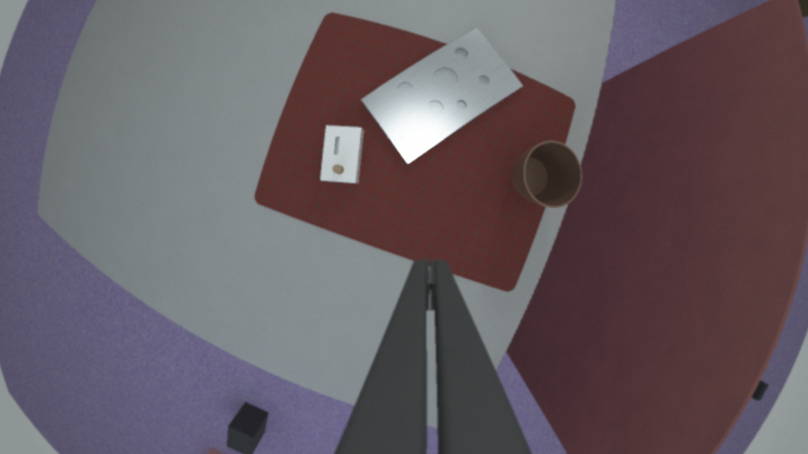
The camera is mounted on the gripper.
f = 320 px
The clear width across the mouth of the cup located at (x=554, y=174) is 81 mm.
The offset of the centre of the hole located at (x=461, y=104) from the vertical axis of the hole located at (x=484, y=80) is 54 mm.
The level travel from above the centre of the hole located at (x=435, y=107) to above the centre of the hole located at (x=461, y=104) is 38 mm.
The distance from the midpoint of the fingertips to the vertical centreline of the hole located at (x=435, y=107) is 161 mm.
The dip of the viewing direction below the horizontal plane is 84 deg.
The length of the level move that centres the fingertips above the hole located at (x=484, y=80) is 229 mm.
